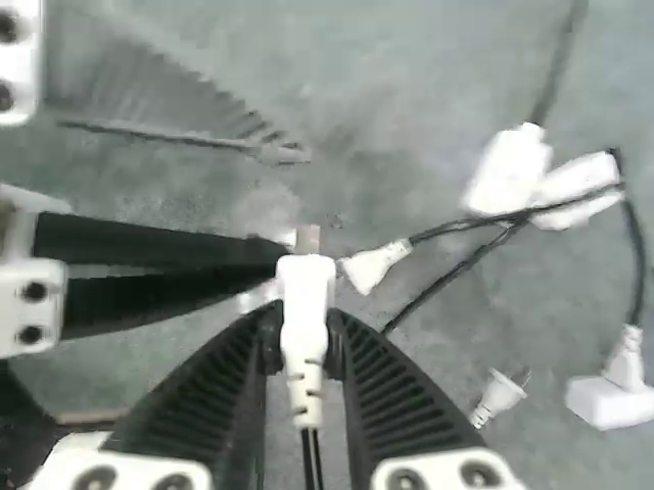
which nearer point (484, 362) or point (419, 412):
Point (419, 412).
